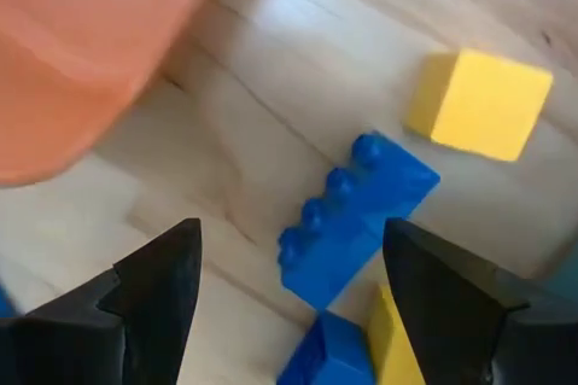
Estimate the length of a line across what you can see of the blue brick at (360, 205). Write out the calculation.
True size ~ 6.3 cm
Edges: (293, 291), (405, 150)
Size in the image = sqrt((405 - 293)**2 + (291 - 150)**2) = 180 px
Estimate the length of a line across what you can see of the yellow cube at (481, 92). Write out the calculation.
True size ~ 3.0 cm
Edges: (464, 149), (492, 56)
Size in the image = sqrt((492 - 464)**2 + (149 - 56)**2) = 97 px
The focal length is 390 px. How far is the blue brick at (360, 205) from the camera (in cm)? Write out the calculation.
Depth = focal length * true size / size in the image = 390 * 6.3 / 180 = 13.7 cm
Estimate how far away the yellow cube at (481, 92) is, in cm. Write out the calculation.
Depth = focal length * true size / size in the image = 390 * 3.0 / 97 = 12.1 cm
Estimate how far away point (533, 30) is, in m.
0.141
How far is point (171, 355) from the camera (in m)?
0.082
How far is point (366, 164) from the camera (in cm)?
13.1
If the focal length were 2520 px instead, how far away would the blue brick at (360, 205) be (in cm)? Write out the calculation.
Depth = focal length * true size / size in the image = 2520 * 6.3 / 180 = 88.2 cm
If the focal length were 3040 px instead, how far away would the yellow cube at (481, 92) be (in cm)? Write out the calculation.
Depth = focal length * true size / size in the image = 3040 * 3.0 / 97 = 94.0 cm
